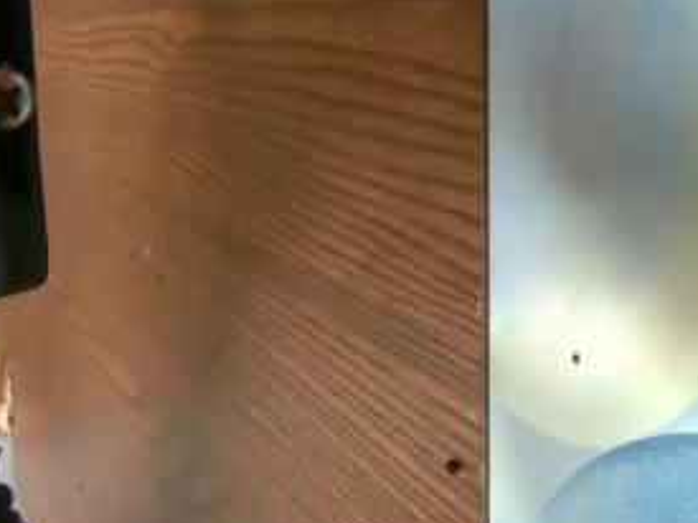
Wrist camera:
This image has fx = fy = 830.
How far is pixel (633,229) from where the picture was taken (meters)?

approx. 0.107m

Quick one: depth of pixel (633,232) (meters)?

approx. 0.108m

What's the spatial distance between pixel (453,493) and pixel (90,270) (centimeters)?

approx. 32.8cm

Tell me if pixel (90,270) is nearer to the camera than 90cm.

yes

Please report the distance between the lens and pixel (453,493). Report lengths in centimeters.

approx. 16.6cm

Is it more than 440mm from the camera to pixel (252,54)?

no

